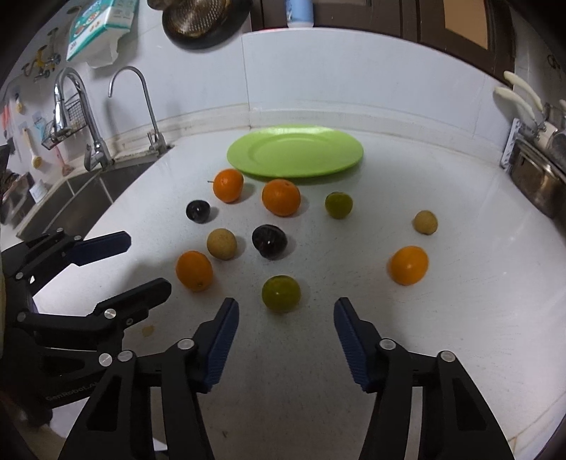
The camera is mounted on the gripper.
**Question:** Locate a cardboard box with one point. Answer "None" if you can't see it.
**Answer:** None

